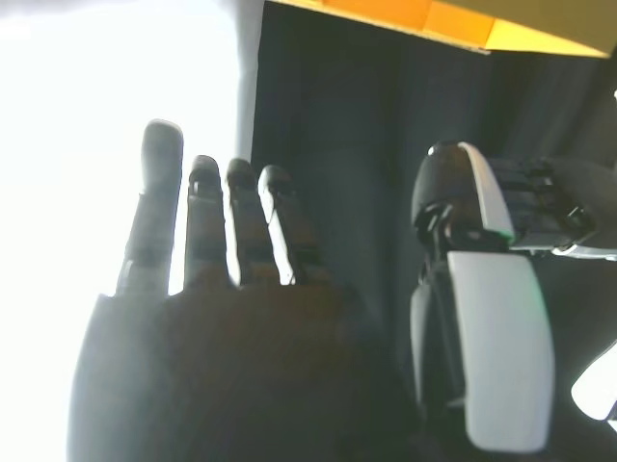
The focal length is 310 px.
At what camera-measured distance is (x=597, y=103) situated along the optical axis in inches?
20.46

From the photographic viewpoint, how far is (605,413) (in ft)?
1.355

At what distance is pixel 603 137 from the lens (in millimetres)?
521

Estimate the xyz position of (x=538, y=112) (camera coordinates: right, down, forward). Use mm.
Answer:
(464, -277, 598)

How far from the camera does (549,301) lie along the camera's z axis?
2.508 ft

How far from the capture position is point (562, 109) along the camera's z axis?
1.848 ft

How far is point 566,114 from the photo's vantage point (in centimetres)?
55.9

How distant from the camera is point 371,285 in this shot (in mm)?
994

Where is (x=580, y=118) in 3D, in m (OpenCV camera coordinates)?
(0.507, -0.243, 0.543)

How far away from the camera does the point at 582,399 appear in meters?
0.449

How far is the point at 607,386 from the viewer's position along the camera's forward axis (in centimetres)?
41.2
